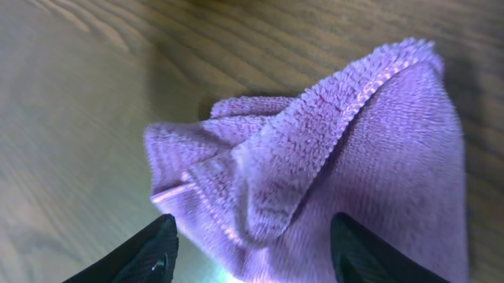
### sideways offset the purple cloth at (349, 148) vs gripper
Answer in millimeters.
41 millimeters right

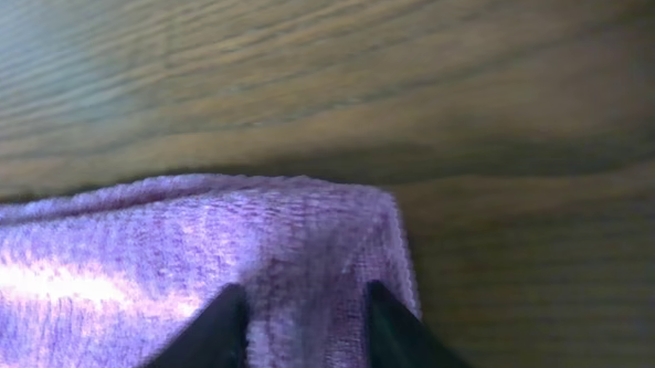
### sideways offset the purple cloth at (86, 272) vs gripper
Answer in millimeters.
86 millimeters left

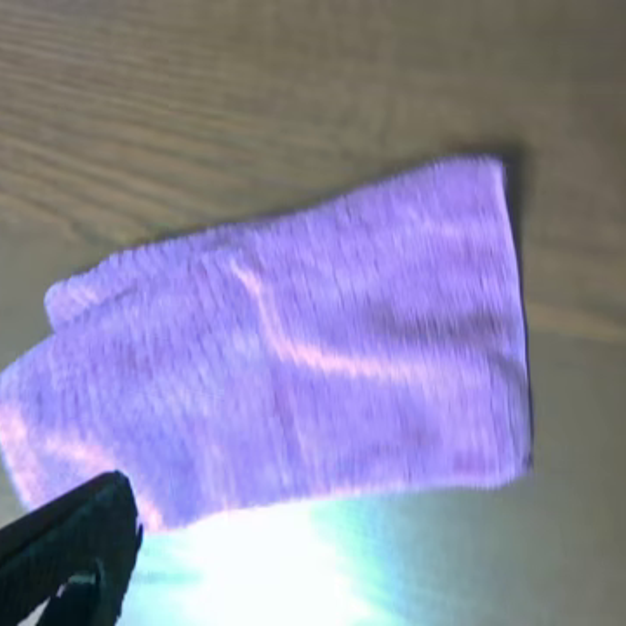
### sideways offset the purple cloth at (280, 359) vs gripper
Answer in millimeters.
60 millimeters left

